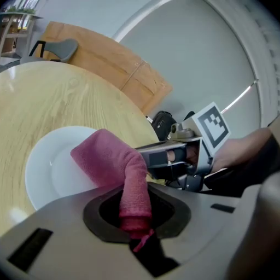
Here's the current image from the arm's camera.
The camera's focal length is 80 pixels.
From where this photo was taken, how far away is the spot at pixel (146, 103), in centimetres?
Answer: 87.3 cm
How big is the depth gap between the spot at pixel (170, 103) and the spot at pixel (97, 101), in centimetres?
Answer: 85.1 cm
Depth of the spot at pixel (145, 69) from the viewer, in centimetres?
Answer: 66.4 cm
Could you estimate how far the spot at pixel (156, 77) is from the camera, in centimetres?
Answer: 71.4 cm
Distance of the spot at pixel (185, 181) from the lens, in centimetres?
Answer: 13.1 cm
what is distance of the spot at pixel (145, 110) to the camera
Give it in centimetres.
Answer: 92.1 cm
